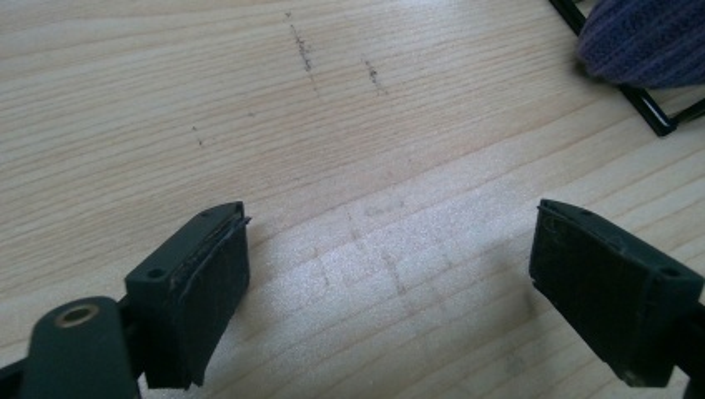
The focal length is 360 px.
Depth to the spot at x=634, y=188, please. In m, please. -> It's about 0.122 meters away.
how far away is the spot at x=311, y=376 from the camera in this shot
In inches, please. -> About 3.9 inches from the camera.
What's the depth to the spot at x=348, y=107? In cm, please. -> It's about 12.9 centimeters away.
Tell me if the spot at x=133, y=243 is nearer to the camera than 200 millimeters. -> Yes.
